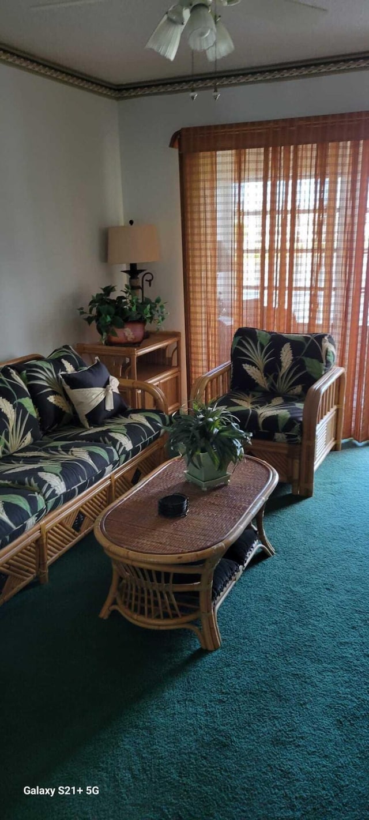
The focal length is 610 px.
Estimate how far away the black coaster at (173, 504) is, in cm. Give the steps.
Opposite edges: (157, 506), (188, 506)
Actual size ≈ 11.4 cm
Size in the image = 188 - 157 = 31 px
Distance = focal length × actual size / size in the image = 610 × 11.4 / 31 = 224.3 cm
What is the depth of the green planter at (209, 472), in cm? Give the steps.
Opposite edges: (189, 461), (223, 485)
Actual size ≈ 17.3 cm
Size in the image = √((223 - 189)² + (485 - 461)²) = 42 px
Distance = focal length × actual size / size in the image = 610 × 17.3 / 42 = 251.3 cm
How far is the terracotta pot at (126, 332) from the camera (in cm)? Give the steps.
Opposite edges: (108, 334), (145, 332)
Actual size ≈ 24.7 cm
Size in the image = √((145 - 108)² + (334 - 332)²) = 37 px
Distance = focal length × actual size / size in the image = 610 × 24.7 / 37 = 407.2 cm
